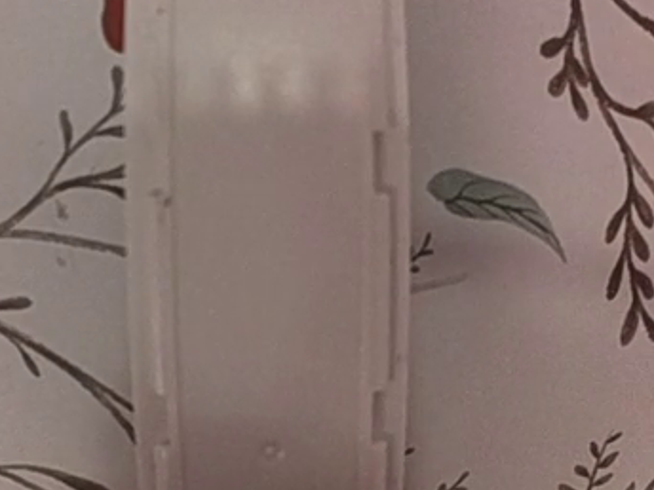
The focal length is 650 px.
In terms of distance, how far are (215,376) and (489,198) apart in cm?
5.1

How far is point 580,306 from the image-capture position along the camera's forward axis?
9.9 cm

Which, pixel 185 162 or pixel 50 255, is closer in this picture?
pixel 185 162

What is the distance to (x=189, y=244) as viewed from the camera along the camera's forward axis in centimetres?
6.2

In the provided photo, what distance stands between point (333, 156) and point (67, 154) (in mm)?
46

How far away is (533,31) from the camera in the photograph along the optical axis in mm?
93

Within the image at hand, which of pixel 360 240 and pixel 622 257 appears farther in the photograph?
pixel 622 257

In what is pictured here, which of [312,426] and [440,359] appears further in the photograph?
[440,359]

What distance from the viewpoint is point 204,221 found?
6.2 centimetres

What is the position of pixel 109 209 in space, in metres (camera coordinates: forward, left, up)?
(0.090, 0.031, 0.005)

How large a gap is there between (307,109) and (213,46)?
1.1cm

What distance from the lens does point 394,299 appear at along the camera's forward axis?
66 millimetres

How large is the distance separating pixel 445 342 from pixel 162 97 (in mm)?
58

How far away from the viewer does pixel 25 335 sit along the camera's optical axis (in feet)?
0.297

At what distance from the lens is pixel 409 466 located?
99 millimetres

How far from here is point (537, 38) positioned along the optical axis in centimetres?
9.3

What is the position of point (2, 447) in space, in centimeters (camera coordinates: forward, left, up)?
(9.2, 5.1, -3.4)

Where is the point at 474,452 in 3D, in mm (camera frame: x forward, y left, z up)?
(100, -24, -34)

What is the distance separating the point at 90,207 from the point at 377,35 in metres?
0.050

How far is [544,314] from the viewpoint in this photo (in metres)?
0.098

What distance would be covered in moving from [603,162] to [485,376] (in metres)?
0.038
